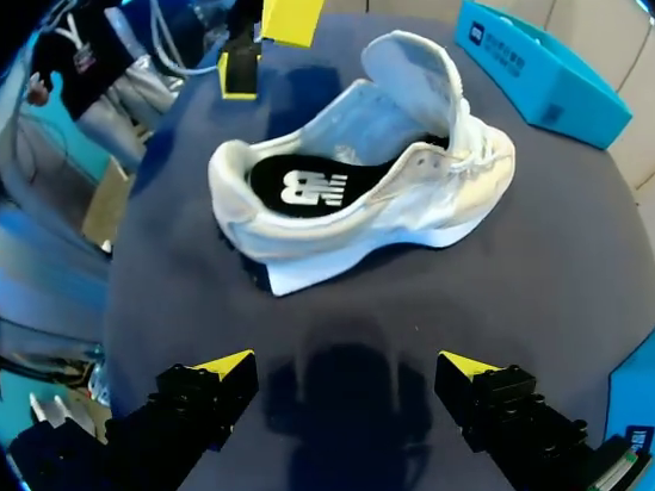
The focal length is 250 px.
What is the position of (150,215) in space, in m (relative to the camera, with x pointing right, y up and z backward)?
(-0.229, 0.044, -0.266)

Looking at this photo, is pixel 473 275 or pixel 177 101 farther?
pixel 177 101

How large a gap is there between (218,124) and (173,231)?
0.176m

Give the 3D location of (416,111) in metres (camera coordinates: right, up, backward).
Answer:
(0.061, 0.097, -0.153)

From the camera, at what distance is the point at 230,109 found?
33.1 centimetres

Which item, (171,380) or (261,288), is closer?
(171,380)

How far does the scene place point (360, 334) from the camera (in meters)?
0.194

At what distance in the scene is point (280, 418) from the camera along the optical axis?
6.71 inches

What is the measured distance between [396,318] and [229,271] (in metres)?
0.157

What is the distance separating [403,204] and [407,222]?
0.069ft

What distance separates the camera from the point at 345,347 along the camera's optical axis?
0.625 ft

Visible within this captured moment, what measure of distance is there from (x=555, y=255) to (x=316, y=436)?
0.313m

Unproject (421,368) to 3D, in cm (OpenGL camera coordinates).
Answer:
(7.6, -10.0, -17.7)

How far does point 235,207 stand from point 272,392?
0.150 meters

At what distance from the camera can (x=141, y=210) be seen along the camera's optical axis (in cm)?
27.2

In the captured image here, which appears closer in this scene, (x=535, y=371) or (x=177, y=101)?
(x=535, y=371)

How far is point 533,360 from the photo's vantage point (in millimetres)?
162

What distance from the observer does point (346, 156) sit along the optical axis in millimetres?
188

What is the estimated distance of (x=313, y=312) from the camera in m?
0.204

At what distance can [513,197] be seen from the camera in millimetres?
232

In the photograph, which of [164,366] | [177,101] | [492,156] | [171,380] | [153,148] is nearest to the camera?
[171,380]

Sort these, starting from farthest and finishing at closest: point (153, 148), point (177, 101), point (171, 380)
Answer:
point (177, 101)
point (153, 148)
point (171, 380)
